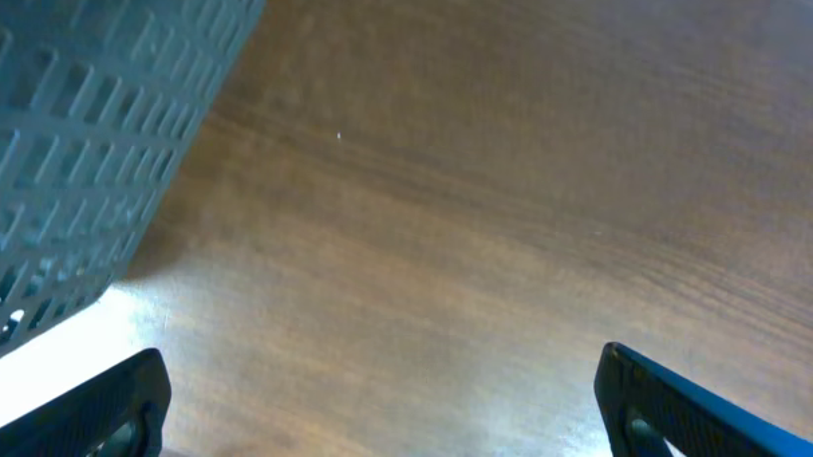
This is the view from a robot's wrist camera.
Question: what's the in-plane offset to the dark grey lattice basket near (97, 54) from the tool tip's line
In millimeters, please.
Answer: 134 to the left; 52 up

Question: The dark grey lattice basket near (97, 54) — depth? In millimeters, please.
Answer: 200

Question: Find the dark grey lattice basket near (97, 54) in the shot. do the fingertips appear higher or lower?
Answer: lower

